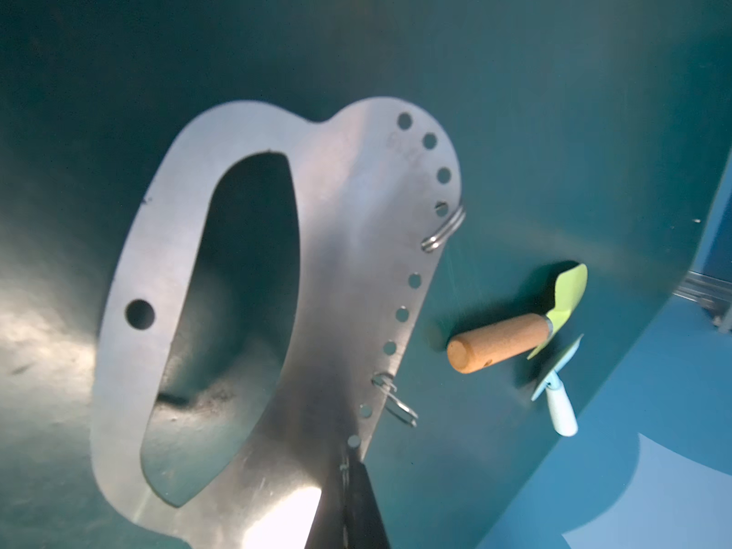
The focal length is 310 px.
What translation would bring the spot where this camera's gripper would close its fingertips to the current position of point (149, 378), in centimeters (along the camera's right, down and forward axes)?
(-6.1, -2.9, 0.2)

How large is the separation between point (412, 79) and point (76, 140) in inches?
3.95

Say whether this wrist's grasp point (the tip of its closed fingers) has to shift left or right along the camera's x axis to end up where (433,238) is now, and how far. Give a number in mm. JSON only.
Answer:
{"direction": "right", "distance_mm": 33}

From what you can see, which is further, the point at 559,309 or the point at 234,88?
the point at 559,309

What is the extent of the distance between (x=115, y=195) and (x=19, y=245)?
23 millimetres

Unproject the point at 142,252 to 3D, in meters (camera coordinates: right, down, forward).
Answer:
(-0.061, -0.005, 0.081)

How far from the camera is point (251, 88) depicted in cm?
8.6

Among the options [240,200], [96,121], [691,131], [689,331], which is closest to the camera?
[96,121]

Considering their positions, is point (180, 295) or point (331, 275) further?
point (331, 275)

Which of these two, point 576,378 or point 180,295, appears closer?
point 180,295

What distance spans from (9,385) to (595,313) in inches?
17.46

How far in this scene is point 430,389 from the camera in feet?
0.67

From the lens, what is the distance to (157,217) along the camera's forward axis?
0.264 feet

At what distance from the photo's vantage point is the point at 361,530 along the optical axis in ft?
0.21

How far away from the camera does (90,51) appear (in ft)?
0.21

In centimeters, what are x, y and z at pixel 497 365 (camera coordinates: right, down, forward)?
(10.8, 7.1, 25.6)

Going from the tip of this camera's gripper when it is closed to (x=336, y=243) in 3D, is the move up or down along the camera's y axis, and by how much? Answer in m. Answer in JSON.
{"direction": "up", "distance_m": 0.069}

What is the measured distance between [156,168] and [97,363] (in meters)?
0.06

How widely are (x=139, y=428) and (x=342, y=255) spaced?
0.09 m

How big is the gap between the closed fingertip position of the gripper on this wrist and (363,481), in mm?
12

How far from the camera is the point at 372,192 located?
0.346 feet

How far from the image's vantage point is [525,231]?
200 millimetres

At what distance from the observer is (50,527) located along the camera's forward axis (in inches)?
3.55

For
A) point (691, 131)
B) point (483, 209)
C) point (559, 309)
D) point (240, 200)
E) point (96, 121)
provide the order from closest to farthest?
point (96, 121), point (240, 200), point (483, 209), point (559, 309), point (691, 131)

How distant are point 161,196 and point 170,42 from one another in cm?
3.3

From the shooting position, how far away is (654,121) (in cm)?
24.4

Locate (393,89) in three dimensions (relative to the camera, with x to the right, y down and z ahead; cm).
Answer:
(0.9, -5.8, 11.2)
